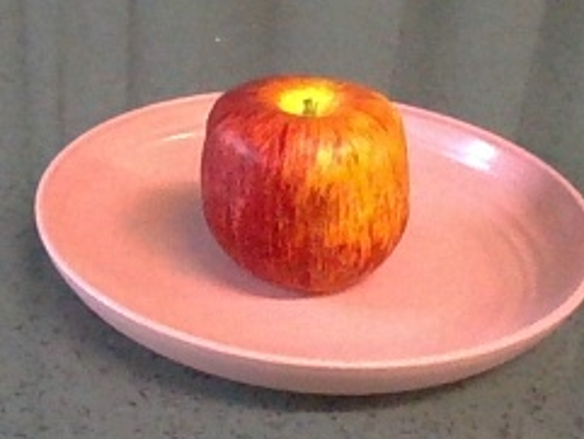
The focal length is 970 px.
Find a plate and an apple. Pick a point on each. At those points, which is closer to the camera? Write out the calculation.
Plate: pixel (495, 277), depth ≈ 34.1 cm
Apple: pixel (301, 183), depth ≈ 30.0 cm
Compare the depths: 30.0 < 34.1
Closer: apple
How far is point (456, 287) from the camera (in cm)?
34.0
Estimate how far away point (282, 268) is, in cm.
31.8
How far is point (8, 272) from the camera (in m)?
0.359
